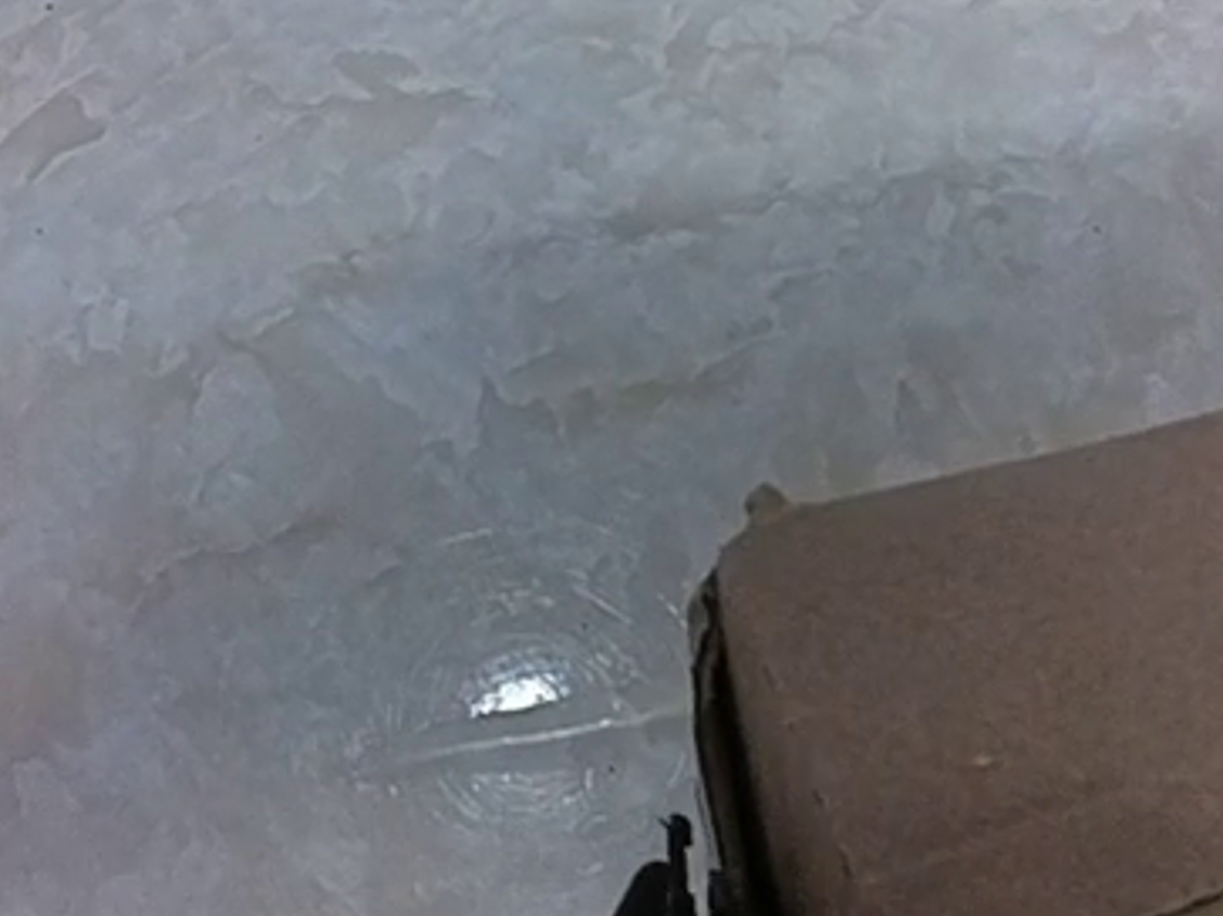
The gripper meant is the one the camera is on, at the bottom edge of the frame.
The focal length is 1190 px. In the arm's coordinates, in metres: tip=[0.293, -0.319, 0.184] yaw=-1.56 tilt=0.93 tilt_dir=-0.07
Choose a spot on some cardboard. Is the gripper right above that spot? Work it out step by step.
Cardboard: at (1221, 732)
Spot straight below the gripper: (716, 887)
Error right in the picture: about 0.035 m
Error up in the picture: about 0.012 m
Picture right, in the arm's axes = (cos(yaw), sin(yaw)) = (cos(-1.56), sin(-1.56)) = (0.011, -1.000)
Picture up, in the arm's axes = (-sin(yaw), cos(yaw)) = (1.000, 0.011)
Move = error right * picture right + error up * picture up = 0.035 * (0.011, -1.000) + 0.012 * (1.000, 0.011) = (0.012, -0.035) m
New position = tip + move = (0.293, -0.319) + (0.012, -0.035) = (0.305, -0.354) m
Distance to move = sqrt(0.012^2 + (-0.035)^2) = 0.037 m
Lined up (within 0.02 m)? 0.037 >= 0.02, so no
